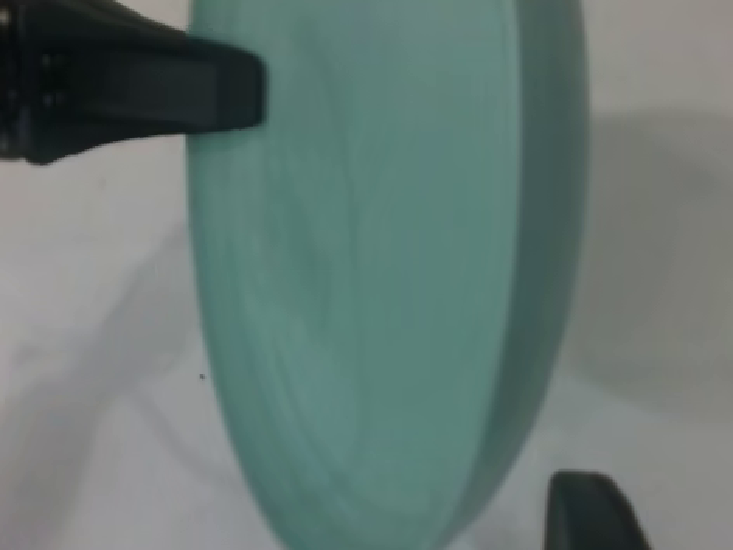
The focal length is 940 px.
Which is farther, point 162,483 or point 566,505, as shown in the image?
point 162,483

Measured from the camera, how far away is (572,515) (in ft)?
0.363

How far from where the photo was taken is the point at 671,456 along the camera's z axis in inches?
12.67

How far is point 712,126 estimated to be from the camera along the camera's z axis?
0.360 meters

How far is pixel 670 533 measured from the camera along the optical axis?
1.025 feet

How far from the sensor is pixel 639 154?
37.6 centimetres

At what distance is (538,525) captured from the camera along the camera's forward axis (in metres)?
0.343

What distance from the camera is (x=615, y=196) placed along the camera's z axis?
376 millimetres

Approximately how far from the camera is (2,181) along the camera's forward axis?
2.453 ft

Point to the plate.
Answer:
(370, 268)

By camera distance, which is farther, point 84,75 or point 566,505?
point 84,75

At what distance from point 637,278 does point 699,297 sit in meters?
0.025

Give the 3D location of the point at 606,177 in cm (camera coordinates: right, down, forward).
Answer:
(9.5, -3.8, 38.2)

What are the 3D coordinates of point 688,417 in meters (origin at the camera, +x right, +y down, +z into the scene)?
(0.108, 0.048, 0.323)

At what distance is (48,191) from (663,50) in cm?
46.3

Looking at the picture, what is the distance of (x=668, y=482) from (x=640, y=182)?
11.7 cm

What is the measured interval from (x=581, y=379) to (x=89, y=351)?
1.094 feet
